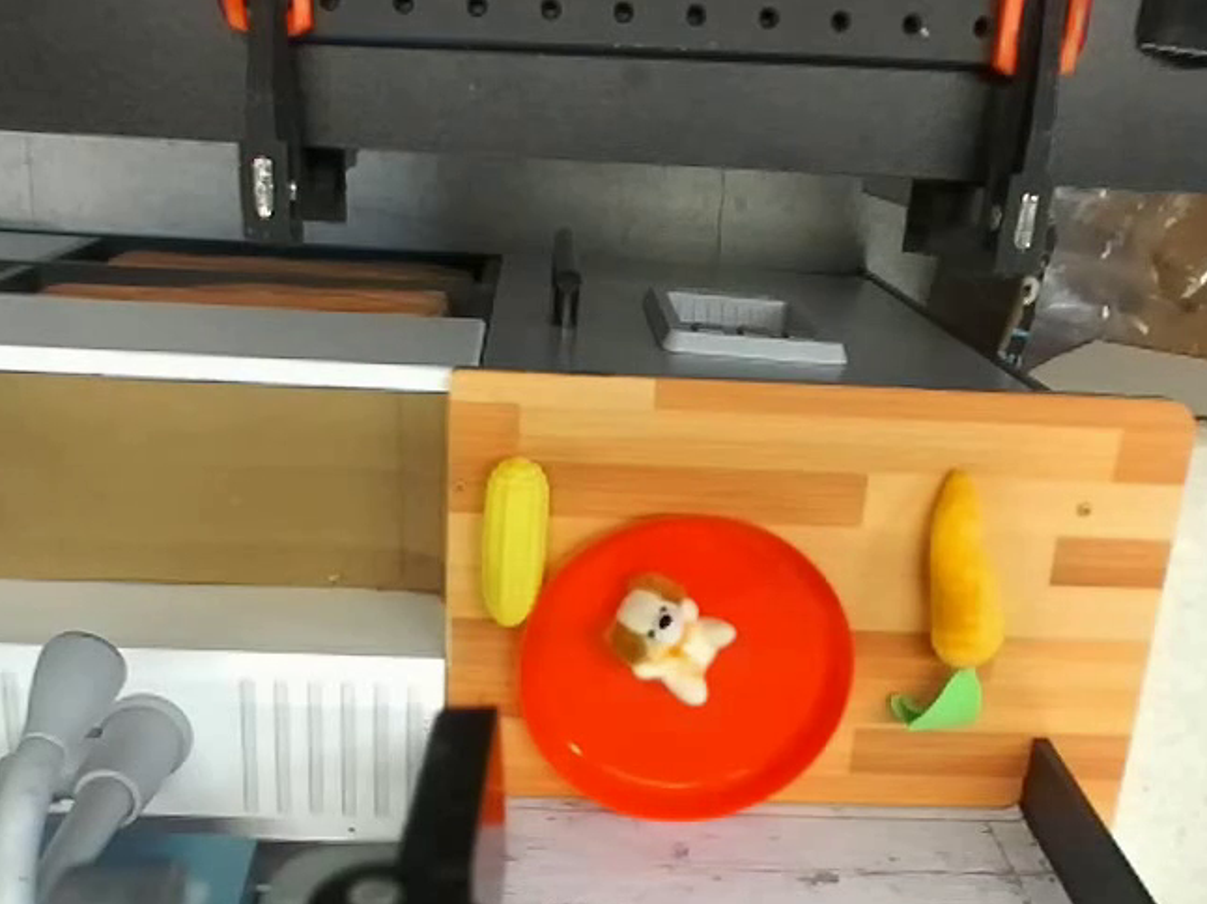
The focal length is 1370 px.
Suppose the frame gets spun around a half turn. Would the brown-and-white toy dog then be to the right or left of the toy carrot?
right
If this photo were printed on thin paper, held up to a light and viewed from the back, on which side would the toy carrot be: right or left?
left
Which half of the photo, left or right, would you crop off to get rid of the part of the white sink near (x=271, y=615)?
left
